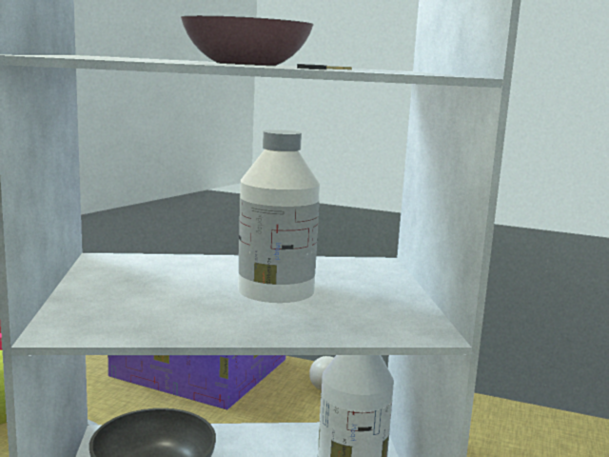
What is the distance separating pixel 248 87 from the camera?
575.0 cm

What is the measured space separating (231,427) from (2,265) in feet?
1.120

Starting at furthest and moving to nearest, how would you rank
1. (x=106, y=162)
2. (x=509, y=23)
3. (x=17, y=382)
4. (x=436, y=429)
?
1. (x=106, y=162)
2. (x=436, y=429)
3. (x=17, y=382)
4. (x=509, y=23)

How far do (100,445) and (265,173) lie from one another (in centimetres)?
29.3

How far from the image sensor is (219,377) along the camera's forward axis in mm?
719

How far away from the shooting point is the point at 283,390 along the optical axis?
2.537ft

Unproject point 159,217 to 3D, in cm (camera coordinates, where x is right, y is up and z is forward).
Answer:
(-96.9, 7.3, 451.7)

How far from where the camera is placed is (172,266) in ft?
1.981

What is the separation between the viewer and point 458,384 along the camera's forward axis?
48.5cm

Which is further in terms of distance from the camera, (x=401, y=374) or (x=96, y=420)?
(x=96, y=420)

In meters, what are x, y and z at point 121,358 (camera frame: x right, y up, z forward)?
(-0.209, -0.148, 0.771)

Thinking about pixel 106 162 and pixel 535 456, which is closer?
pixel 535 456

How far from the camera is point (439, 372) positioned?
52.8cm

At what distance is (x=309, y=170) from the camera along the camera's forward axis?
0.526 metres

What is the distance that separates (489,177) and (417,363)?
21.6 centimetres

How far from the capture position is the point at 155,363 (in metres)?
0.752

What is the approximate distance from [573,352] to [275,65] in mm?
2497
